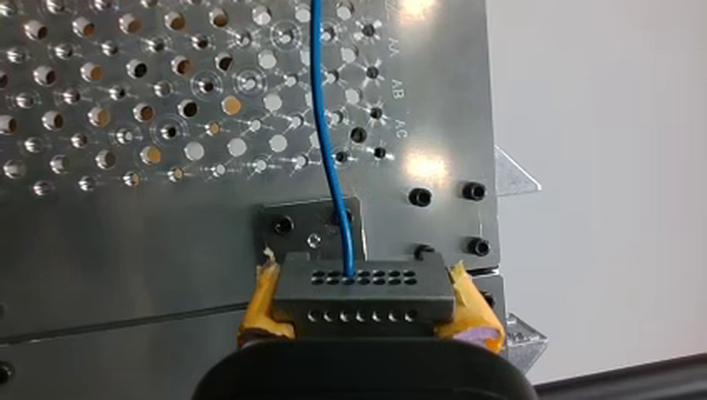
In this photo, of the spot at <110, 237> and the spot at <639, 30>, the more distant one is the spot at <639, 30>.
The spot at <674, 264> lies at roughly 32.8 cm from the camera.
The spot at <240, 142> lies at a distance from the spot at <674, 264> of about 28.4 cm.
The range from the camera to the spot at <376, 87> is 25.1 cm.
